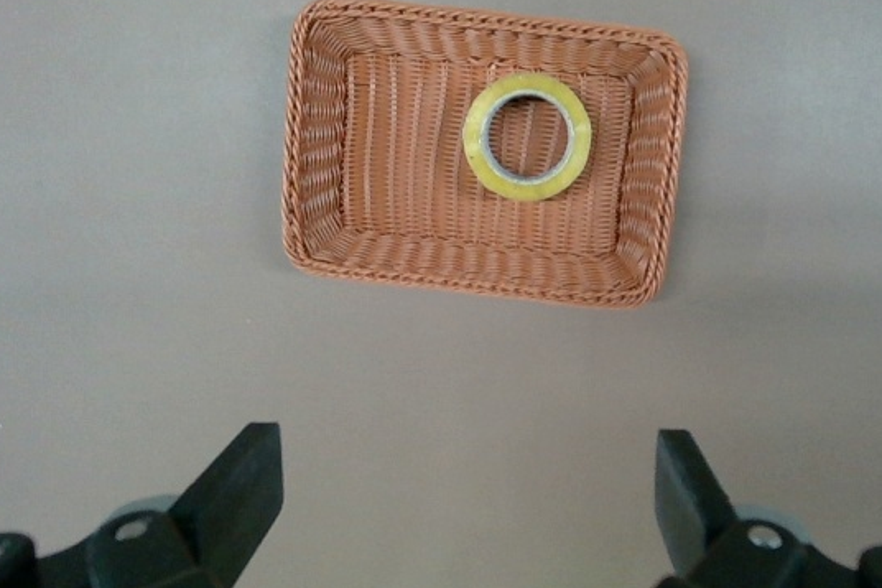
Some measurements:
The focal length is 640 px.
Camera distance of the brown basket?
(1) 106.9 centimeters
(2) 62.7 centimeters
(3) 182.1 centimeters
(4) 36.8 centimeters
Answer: 2
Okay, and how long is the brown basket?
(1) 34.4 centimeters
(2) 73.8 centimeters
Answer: 1
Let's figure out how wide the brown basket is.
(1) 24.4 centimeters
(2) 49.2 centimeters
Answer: 1
